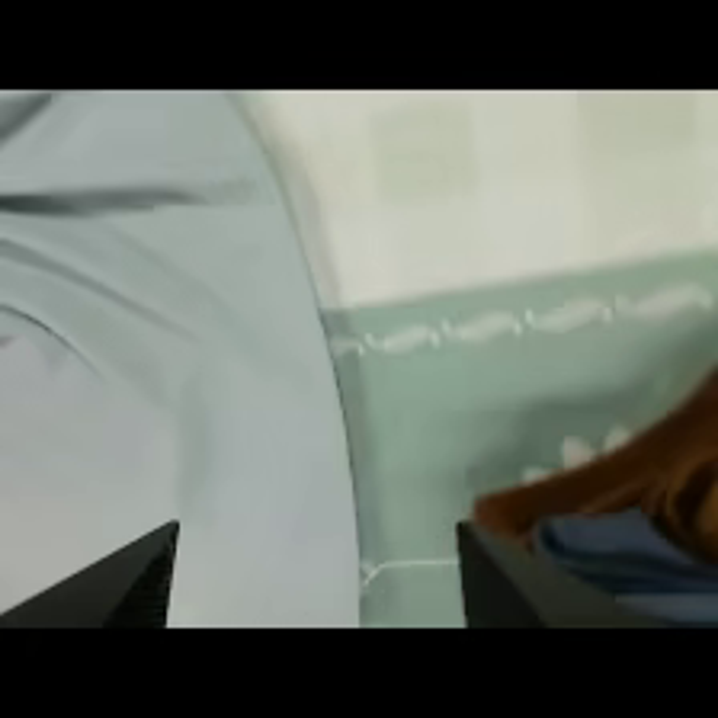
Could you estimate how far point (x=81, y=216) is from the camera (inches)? About 14.8 inches.
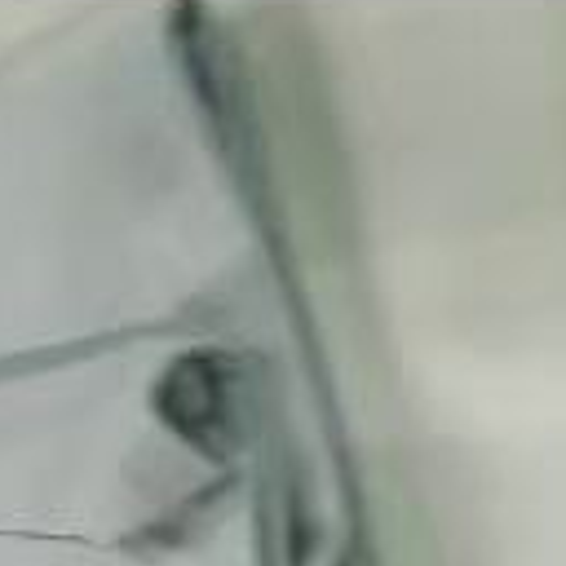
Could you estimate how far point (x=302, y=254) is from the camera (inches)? About 8.2 inches.
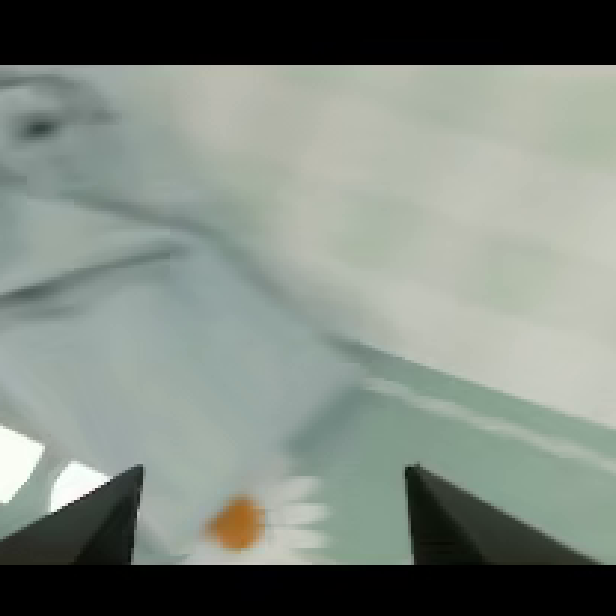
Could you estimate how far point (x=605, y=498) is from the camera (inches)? About 14.0 inches.
